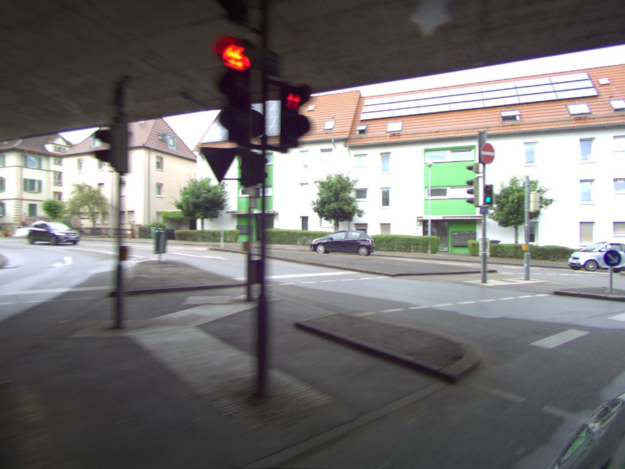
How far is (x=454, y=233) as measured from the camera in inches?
1165

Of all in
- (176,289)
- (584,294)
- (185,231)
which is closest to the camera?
(176,289)

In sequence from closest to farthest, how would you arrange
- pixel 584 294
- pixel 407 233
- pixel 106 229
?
pixel 584 294, pixel 407 233, pixel 106 229

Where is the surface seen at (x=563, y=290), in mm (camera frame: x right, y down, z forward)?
(6097, 1304, 9984)

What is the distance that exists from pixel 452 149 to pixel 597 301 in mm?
22904

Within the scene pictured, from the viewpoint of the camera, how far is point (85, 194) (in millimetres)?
36552

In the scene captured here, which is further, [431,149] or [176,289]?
[431,149]

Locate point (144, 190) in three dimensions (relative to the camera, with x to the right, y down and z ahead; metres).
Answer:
(-17.45, -4.35, 39.06)

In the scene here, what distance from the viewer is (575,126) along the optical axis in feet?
90.0

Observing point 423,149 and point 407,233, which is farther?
point 423,149

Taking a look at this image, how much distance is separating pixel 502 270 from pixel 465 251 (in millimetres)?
14536

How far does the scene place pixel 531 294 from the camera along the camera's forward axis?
9.55 metres

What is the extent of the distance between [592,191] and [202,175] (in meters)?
30.5

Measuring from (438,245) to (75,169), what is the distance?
39423 millimetres

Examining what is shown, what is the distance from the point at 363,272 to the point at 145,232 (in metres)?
28.6

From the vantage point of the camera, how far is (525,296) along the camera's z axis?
9.21 m

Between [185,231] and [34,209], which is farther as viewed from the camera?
[34,209]

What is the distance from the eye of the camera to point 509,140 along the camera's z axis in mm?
28670

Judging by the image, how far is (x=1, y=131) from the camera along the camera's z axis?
416 inches

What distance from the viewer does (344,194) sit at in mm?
28891

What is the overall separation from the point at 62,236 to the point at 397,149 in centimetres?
2537

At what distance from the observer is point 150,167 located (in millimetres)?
39793

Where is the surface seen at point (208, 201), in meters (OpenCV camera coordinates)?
(-9.00, -2.71, 32.74)
